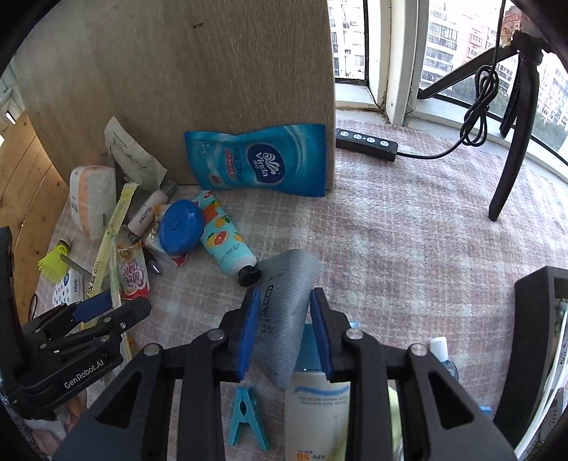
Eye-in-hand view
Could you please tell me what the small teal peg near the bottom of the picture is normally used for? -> Clipping laundry to a line
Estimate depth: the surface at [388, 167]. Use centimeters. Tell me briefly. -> Estimated at 18.5 centimeters.
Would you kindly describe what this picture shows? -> A black gripper is over a grey packet on a cloth-covered surface by a window, with tubes, packets, bottles and other small items scattered around.
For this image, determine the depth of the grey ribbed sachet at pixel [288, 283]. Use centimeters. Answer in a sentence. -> I'd say 12.0 centimeters.
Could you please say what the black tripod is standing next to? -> The window
